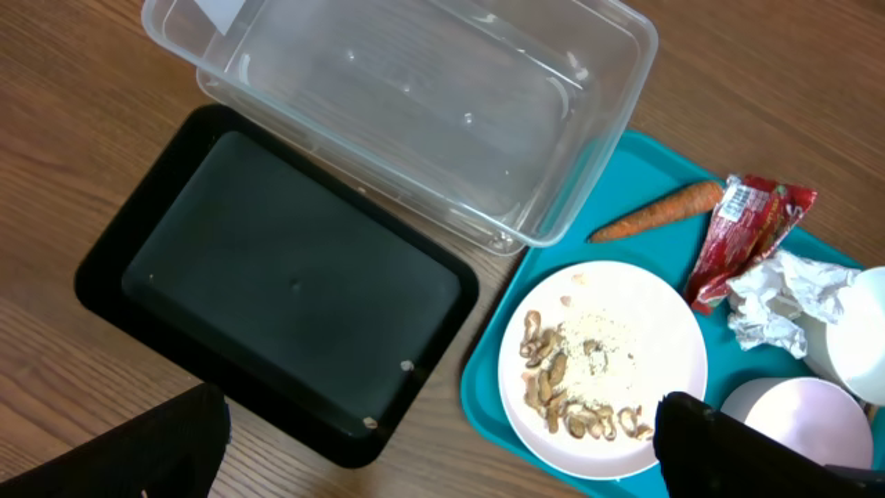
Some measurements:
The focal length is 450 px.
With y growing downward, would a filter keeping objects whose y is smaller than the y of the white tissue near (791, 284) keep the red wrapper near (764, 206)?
yes
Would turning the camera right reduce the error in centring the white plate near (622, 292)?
yes
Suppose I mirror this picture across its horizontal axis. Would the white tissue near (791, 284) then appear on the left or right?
right
